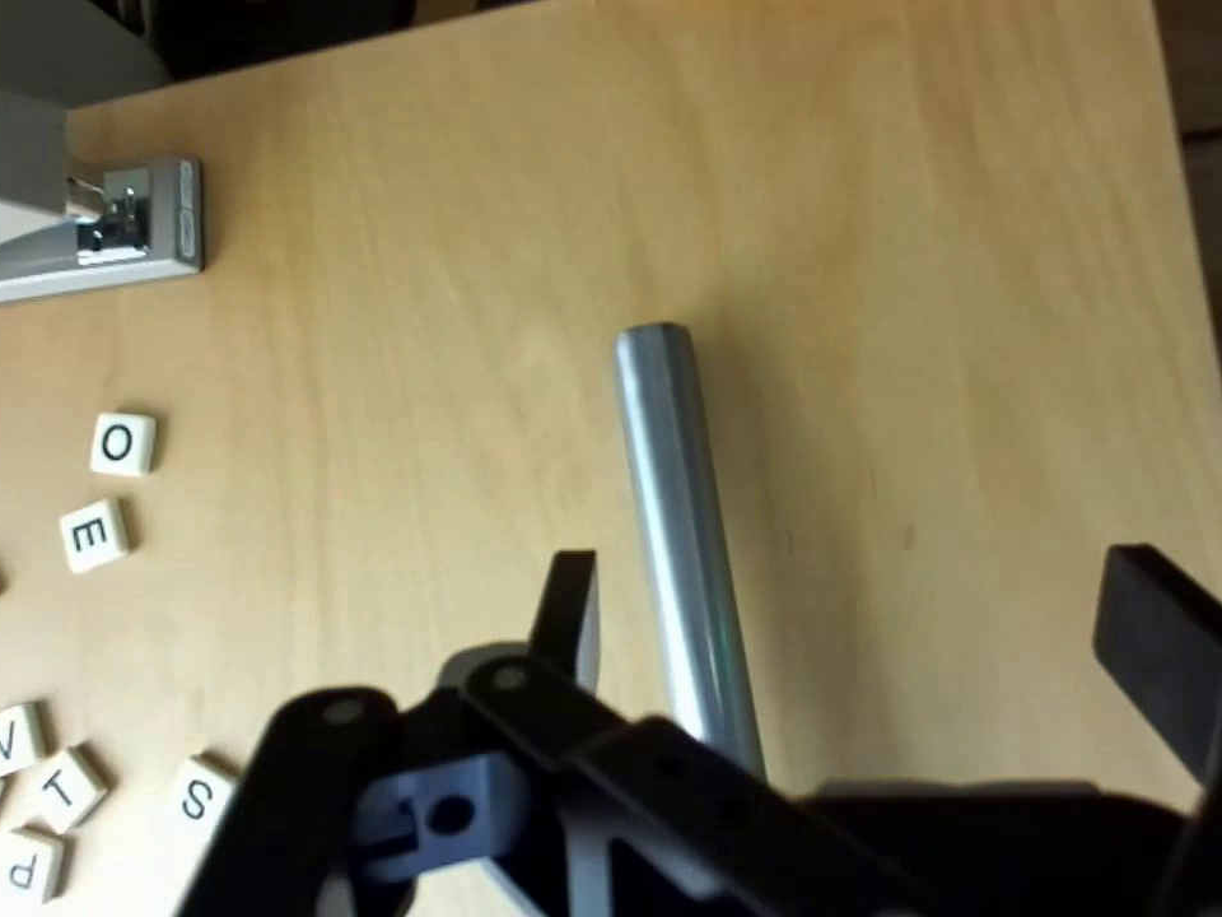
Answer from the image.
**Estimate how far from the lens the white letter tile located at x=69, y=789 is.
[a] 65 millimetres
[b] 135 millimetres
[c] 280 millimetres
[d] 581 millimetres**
[c] 280 millimetres

